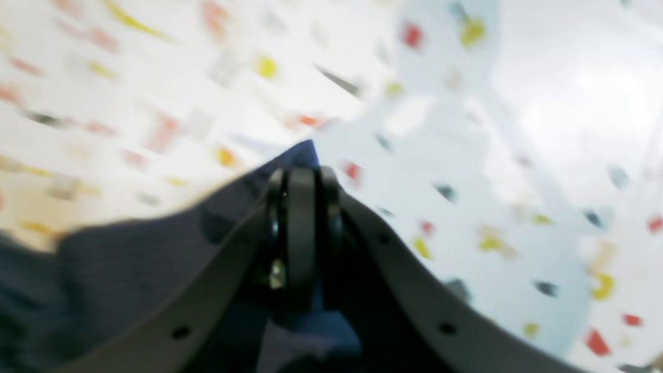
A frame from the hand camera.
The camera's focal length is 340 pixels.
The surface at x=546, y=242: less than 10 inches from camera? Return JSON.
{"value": true}

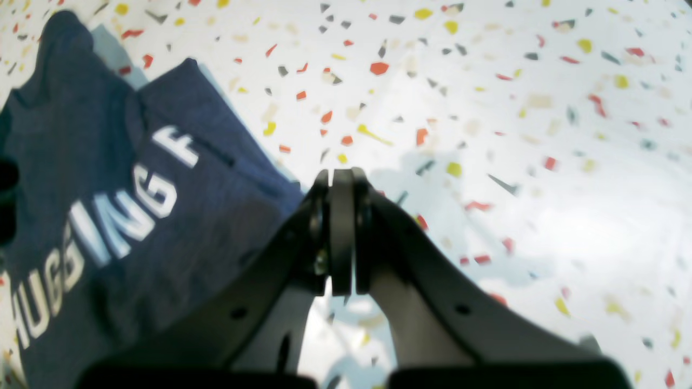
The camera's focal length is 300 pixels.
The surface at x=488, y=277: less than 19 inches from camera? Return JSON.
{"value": true}

